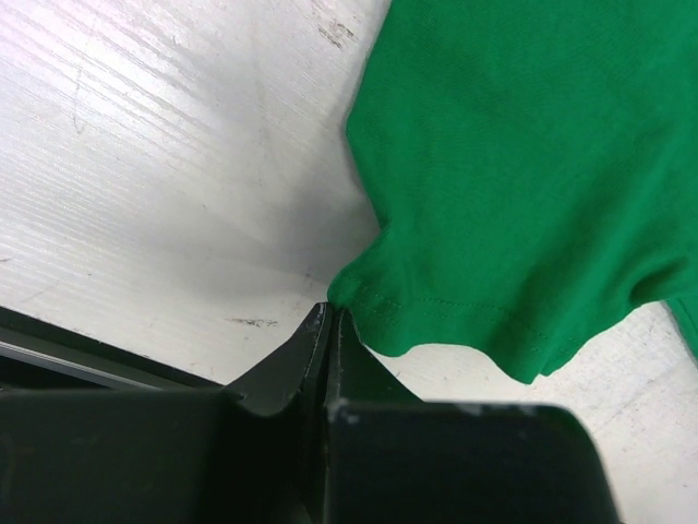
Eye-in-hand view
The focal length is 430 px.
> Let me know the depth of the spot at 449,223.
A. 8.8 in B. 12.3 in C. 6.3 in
C
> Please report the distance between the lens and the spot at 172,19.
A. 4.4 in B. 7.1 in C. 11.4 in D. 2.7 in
A
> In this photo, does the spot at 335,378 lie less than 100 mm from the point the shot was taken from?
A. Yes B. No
A
